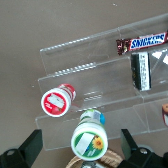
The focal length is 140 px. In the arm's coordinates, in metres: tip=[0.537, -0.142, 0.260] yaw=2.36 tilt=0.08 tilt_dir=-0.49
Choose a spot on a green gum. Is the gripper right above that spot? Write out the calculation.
Green gum: at (89, 139)
Going straight down, the gripper lands at: (94, 88)
Gap right in the picture ≈ 0.006 m (as if seen from straight overhead; perspective puts the point's pixel left of the landing spot)
Gap up in the picture ≈ -0.034 m
Picture right, in the arm's axes = (cos(yaw), sin(yaw)) = (cos(2.36), sin(2.36)) = (-0.710, 0.704)
Picture up, in the arm's axes = (-sin(yaw), cos(yaw)) = (-0.704, -0.710)
Move = gap right * picture right + gap up * picture up = 0.006 * (-0.710, 0.704) + (-0.034) * (-0.704, -0.710) = (0.020, 0.028) m
New position = tip + move = (0.537, -0.142) + (0.020, 0.028) = (0.557, -0.114) m
Length of the move = sqrt(0.020^2 + 0.028^2) = 0.034 m
Lined up (within 0.02 m)? 0.034 >= 0.02, so no
